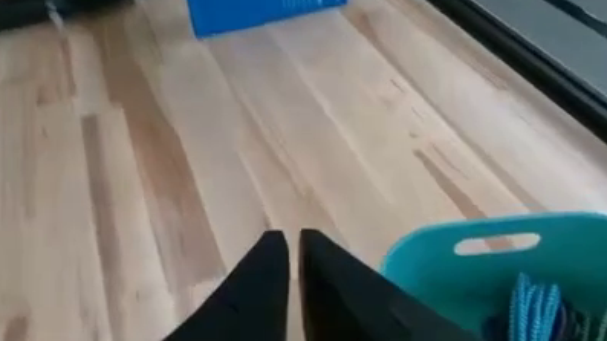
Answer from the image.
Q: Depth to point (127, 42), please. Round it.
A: 56 cm
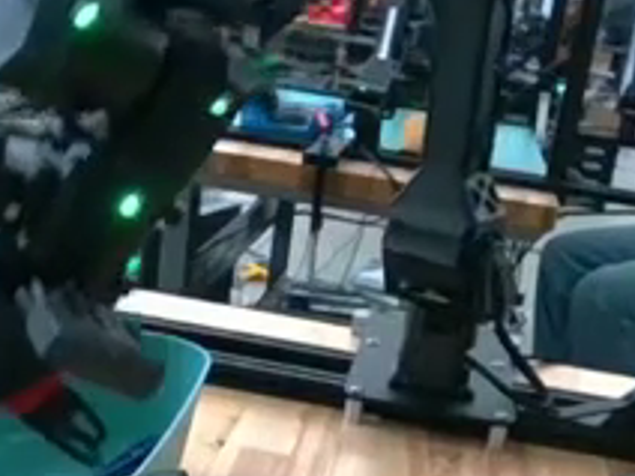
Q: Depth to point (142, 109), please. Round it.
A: 41 cm
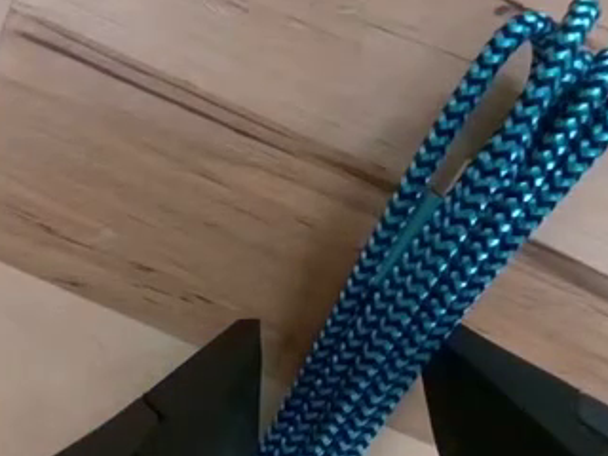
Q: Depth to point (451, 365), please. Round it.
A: 9 cm
